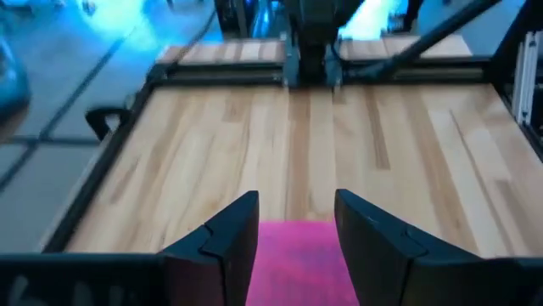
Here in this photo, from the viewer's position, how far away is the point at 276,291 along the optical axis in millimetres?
339

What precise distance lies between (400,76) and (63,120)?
85.41 inches

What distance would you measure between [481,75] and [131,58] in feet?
8.182

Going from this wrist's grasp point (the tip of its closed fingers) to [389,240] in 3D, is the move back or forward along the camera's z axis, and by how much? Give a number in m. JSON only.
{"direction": "back", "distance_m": 0.043}

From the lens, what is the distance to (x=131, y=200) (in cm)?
44.8

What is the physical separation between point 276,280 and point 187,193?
0.655 feet

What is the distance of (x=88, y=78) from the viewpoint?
2.193 metres

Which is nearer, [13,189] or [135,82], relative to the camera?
[13,189]

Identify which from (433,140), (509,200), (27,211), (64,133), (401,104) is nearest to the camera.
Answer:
(509,200)

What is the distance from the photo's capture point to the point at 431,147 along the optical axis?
46.5cm

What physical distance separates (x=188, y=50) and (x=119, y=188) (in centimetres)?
41.2

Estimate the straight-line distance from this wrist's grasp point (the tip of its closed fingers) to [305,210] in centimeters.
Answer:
31.1

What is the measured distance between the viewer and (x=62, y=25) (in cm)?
283.1

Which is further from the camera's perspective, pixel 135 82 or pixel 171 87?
pixel 135 82

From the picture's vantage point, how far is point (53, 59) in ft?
7.932

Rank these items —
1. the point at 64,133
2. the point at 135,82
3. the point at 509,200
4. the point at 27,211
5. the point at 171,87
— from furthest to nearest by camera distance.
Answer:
the point at 135,82, the point at 64,133, the point at 27,211, the point at 171,87, the point at 509,200

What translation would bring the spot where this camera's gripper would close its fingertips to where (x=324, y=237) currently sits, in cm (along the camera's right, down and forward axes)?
(6.1, 9.4, 27.3)

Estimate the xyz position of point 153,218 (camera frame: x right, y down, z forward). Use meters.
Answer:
(-0.186, 0.097, 0.423)

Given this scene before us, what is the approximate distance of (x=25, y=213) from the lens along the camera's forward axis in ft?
4.693

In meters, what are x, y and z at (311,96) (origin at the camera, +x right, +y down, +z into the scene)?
(0.080, -0.123, 0.571)

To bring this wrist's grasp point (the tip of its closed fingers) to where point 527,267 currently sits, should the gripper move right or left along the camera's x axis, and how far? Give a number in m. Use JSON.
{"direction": "right", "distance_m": 0.022}

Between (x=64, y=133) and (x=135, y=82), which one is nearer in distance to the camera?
(x=64, y=133)

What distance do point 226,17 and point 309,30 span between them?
2.133 metres

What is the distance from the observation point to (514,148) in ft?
1.478

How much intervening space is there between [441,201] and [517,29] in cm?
34.6

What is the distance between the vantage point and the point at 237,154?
490mm

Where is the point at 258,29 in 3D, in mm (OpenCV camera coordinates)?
(-117, -990, 2143)
